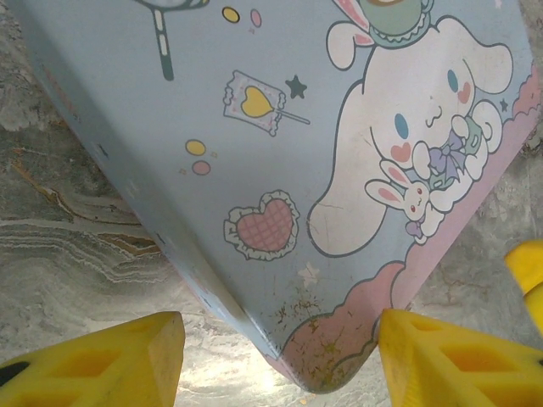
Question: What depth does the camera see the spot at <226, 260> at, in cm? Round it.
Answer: 7

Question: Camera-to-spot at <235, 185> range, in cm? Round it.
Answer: 7

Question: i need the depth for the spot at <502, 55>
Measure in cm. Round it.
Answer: 14

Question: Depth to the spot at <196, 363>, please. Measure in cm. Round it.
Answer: 14

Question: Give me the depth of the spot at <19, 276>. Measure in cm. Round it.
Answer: 11

